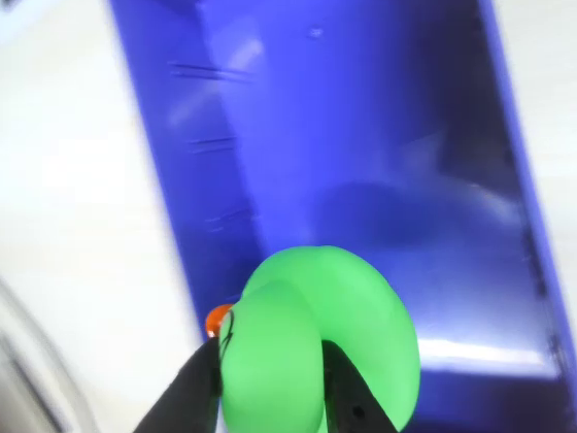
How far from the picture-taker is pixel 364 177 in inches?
6.60

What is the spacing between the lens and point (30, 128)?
30.5 cm

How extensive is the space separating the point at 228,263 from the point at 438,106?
0.112 metres

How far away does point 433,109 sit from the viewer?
155mm

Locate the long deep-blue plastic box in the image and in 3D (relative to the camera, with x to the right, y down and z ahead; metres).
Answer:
[376, 159], at (0.038, -0.025, 0.165)

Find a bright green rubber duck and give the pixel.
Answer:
(316, 351)

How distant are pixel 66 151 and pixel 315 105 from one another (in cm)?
21.8

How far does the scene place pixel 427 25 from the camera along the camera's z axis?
0.157 metres

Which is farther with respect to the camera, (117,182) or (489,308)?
(117,182)

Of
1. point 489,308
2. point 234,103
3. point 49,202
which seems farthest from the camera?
point 49,202

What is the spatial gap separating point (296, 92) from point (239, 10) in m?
0.058

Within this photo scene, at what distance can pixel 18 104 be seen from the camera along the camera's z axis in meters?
0.314

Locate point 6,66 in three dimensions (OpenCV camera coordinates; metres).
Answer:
(-0.269, -0.144, 0.324)

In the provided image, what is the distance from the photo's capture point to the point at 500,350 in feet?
0.478

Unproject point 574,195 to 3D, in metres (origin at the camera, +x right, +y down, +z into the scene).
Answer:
(0.097, -0.007, 0.136)

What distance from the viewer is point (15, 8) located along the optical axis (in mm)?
314

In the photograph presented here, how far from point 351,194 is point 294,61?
72 millimetres

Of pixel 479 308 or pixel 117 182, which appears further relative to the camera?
pixel 117 182

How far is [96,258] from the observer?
0.859ft
